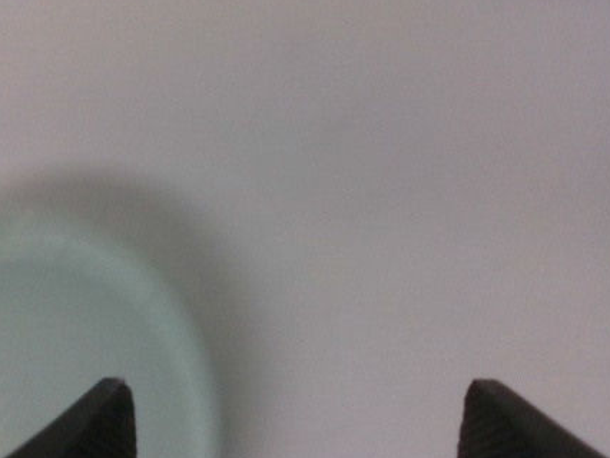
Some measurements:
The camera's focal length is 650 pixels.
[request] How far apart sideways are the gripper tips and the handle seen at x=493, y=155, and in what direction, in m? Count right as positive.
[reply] Not visible
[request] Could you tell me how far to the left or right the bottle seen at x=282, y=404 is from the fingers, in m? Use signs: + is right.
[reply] Bottle not found
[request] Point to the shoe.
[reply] Can't see any shoe
[request] How far do I need to slide sideways to line up with the mint green bowl seen at x=19, y=368, in m? Positive means right.
[reply] -0.112
